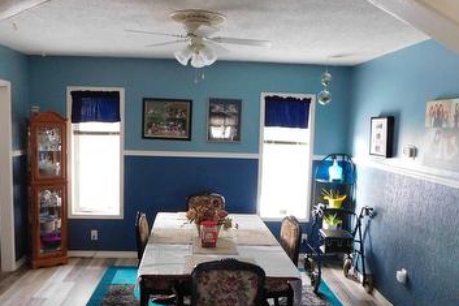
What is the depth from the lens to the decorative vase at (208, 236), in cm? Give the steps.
Edges: (209, 220), (209, 248)
Real size across the line of sight ≈ 22.8 cm
Apparent size = 248 − 220 = 28 px
Focal length ≈ 400 px
Depth = focal length × real size / apparent size = 400 × 22.8 / 28 = 325.7 cm
